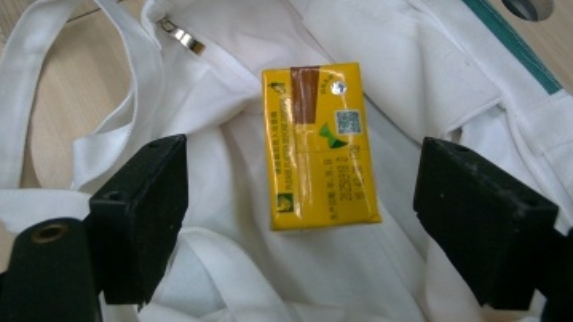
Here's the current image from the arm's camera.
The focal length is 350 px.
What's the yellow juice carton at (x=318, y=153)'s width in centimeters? About 3.8 cm
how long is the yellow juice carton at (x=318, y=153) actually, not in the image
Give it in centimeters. About 6.1 cm
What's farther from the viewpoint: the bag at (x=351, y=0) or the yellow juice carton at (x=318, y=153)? The bag
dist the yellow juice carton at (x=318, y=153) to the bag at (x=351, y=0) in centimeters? About 14.5 cm
